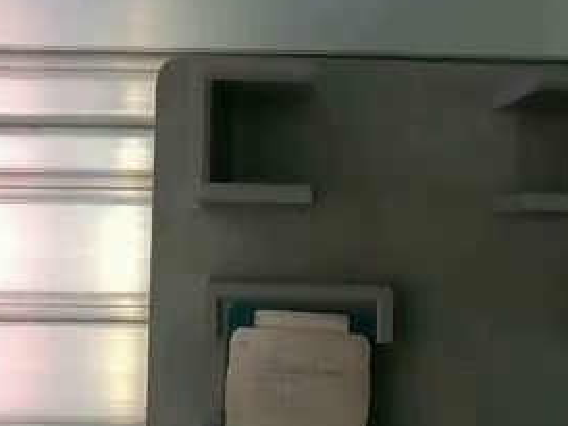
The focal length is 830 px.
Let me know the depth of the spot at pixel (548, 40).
27.1 cm or so.

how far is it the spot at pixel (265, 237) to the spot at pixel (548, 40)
roughly 11.3 cm

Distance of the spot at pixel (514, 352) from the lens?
Somewhere near 26.4 cm.

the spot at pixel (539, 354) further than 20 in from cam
No.

